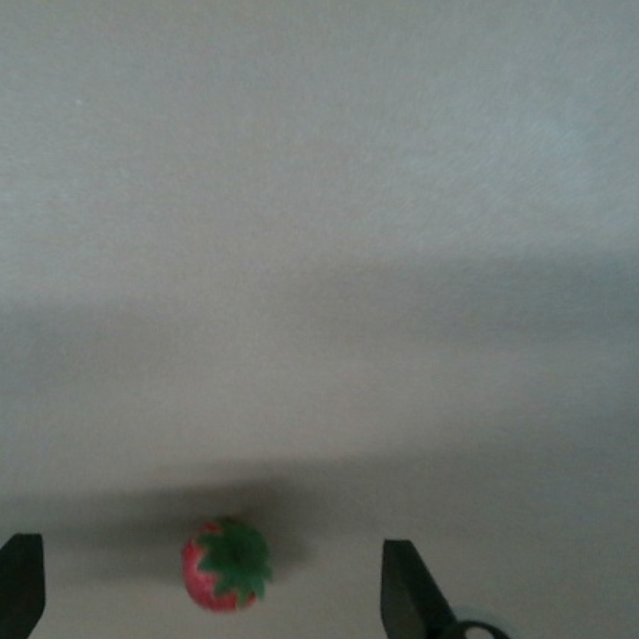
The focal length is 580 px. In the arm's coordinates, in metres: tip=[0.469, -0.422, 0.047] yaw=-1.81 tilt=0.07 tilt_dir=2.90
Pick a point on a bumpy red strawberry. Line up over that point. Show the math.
Bumpy red strawberry: at (226, 569)
Spot straight below the gripper: (222, 494)
Offset right in the picture ~ 0.002 m
Offset up in the picture ~ -0.017 m
Picture right, in the arm's axes = (cos(yaw), sin(yaw)) = (cos(-1.81), sin(-1.81)) = (-0.237, -0.972)
Picture up, in the arm's axes = (-sin(yaw), cos(yaw)) = (0.972, -0.237)
Move = offset right * picture right + offset up * picture up = 0.002 * (-0.237, -0.972) + (-0.017) * (0.972, -0.237) = (-0.017, 0.002) m
Goal = tip + move = (0.469, -0.422) + (-0.017, 0.002) = (0.452, -0.420) m
Length of the move = sqrt((-0.017)**2 + 0.002**2) = 0.017 m
Lined up before moving (within 0.02 m)? 0.017 < 0.02, so yes
